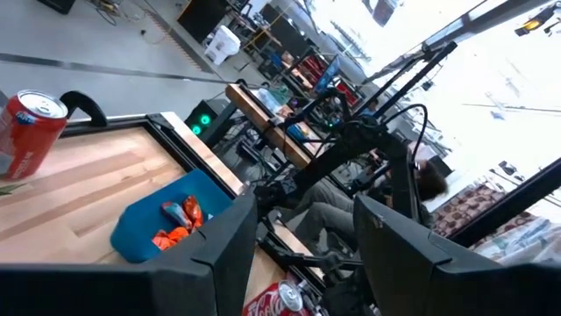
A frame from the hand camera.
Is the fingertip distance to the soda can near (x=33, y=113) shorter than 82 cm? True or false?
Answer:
true
